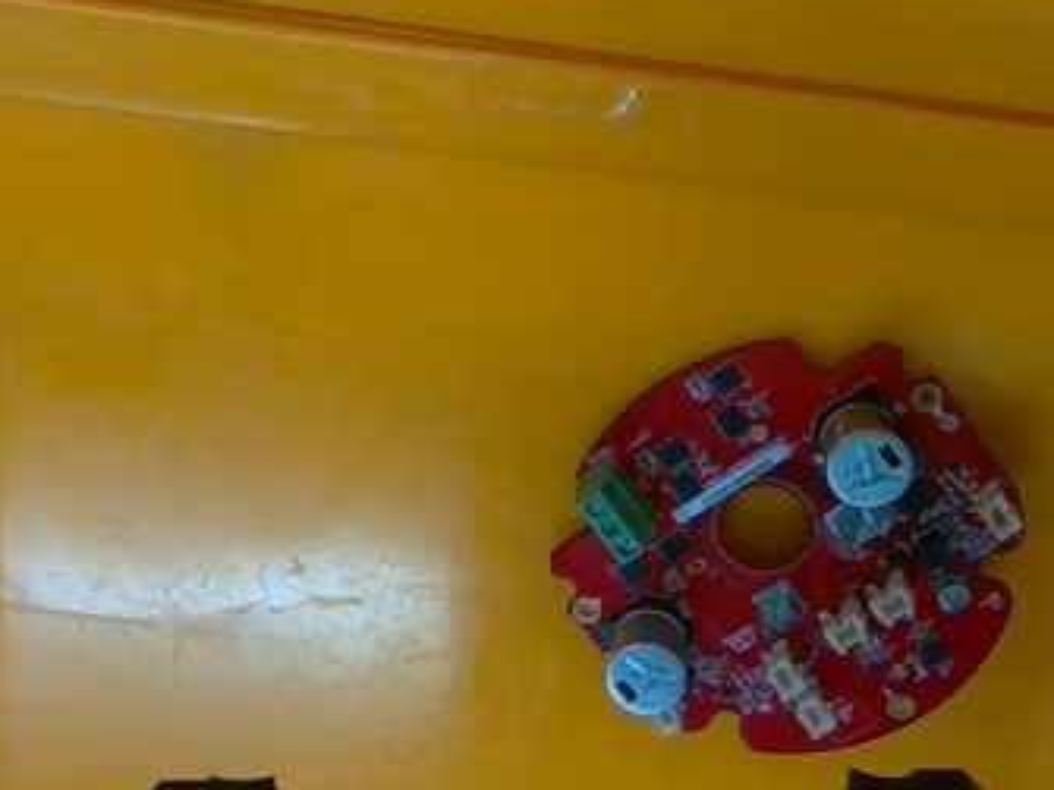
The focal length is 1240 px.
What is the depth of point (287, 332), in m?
0.25
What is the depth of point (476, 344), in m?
0.25
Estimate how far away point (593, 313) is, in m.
0.25
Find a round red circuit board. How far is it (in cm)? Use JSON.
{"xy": [885, 609], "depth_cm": 25.1}
